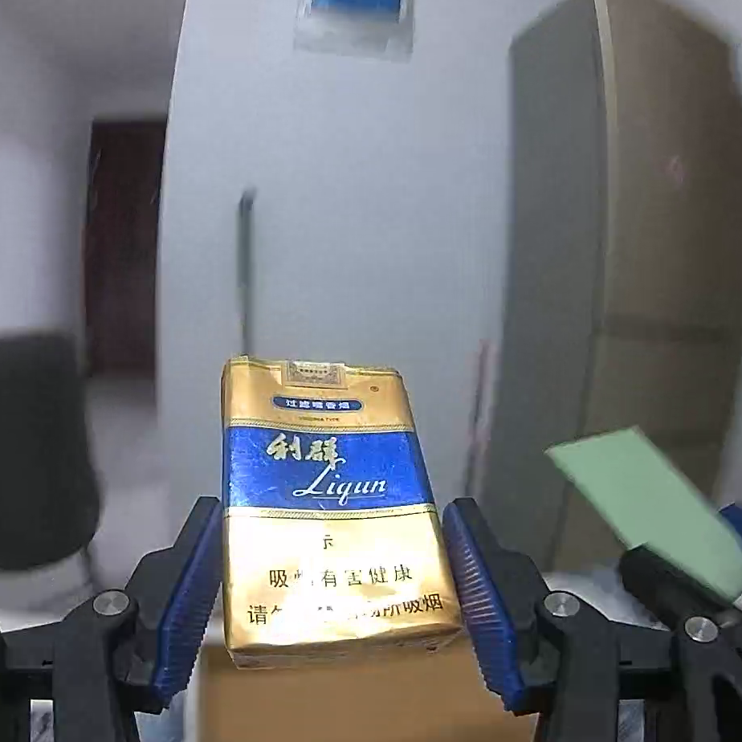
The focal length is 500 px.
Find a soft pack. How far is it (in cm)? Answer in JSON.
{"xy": [332, 512], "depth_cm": 11.7}
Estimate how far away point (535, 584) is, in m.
0.087
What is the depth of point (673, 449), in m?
0.979
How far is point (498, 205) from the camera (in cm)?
130.3
